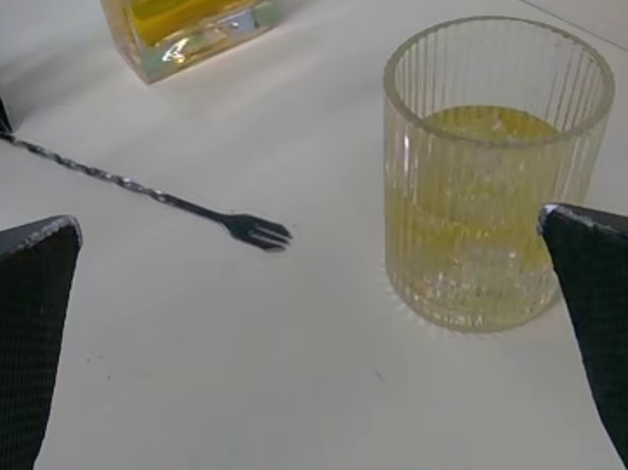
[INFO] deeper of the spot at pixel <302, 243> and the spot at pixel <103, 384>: spot at pixel <302, 243>
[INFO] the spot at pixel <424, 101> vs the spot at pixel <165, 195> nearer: spot at pixel <424, 101>
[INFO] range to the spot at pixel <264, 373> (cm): 25.3
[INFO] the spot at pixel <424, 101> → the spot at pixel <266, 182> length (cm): 9.8
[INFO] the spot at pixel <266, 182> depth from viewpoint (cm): 31.8
